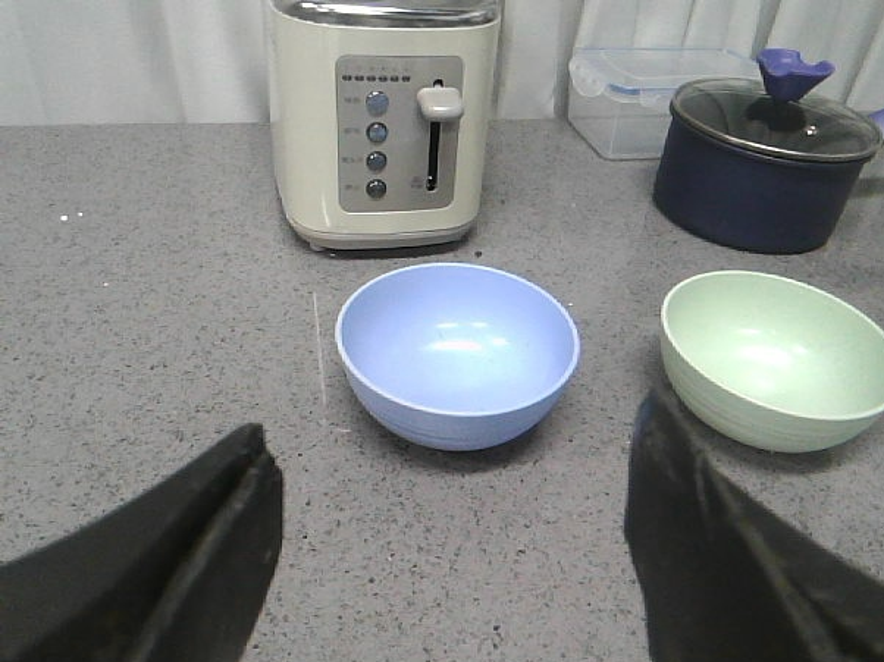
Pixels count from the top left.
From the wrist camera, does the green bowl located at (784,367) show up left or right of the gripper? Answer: I'd say right.
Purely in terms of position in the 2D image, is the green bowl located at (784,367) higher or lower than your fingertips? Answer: In the 2D image, the green bowl located at (784,367) appears higher than the fingertips.
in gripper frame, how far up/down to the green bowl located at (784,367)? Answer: It's 11.9 cm down.
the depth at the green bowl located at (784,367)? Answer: That's 46.7 cm.
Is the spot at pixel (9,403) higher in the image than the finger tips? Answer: Yes.
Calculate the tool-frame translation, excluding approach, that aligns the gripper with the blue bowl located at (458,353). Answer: The gripper should go 0.3 cm left and 10.5 cm down.
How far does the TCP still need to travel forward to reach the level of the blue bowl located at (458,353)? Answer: Close to 32.1 cm.
